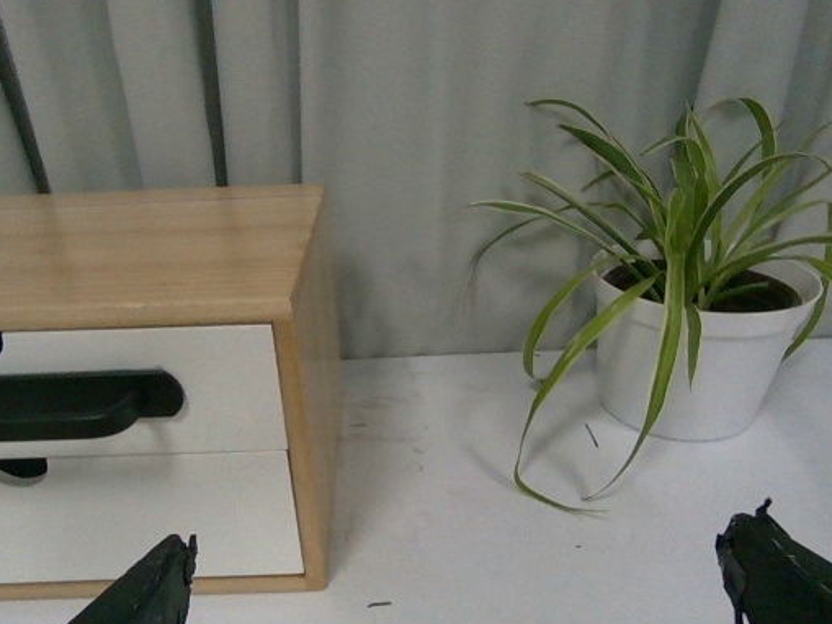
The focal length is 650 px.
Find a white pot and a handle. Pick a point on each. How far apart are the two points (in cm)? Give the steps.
White pot: pixel (741, 343), depth: about 50.7 cm
Handle: pixel (40, 407), depth: about 33.1 cm
Difference across the image: about 46.0 cm
Depth difference = 50.7 - 33.1 = 17.6 cm
Total distance = sqrt(difference across the image^2 + depth difference^2) = sqrt(46.0^2 + 17.6^2) = 49.3 cm
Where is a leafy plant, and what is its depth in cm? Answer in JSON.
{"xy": [708, 224], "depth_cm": 51.6}
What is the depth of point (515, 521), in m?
0.50
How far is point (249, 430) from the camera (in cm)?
36.9
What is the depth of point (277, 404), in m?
0.36
